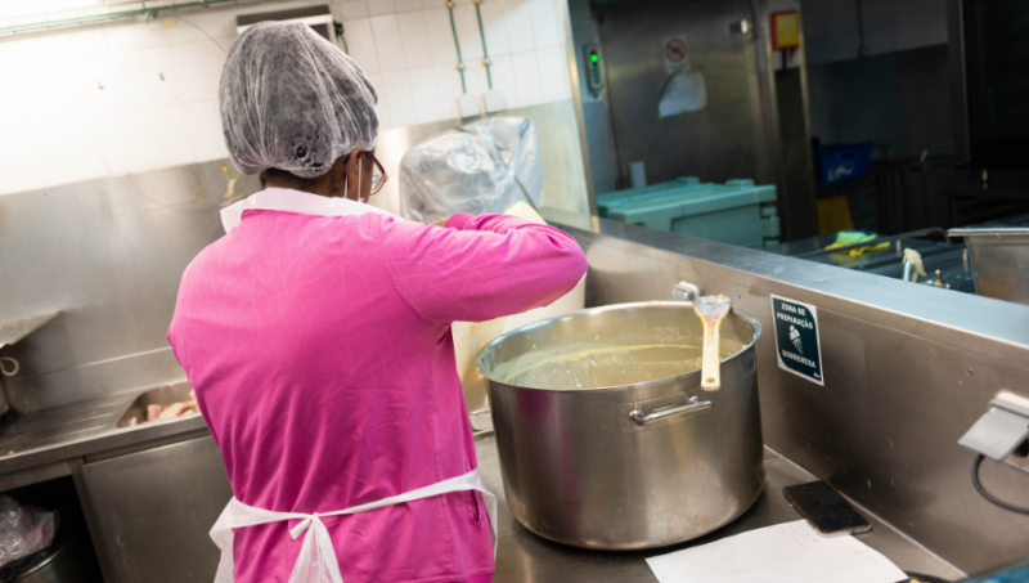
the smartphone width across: 0.06 meters.
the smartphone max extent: 0.14 meters.
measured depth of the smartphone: 1.34 meters.
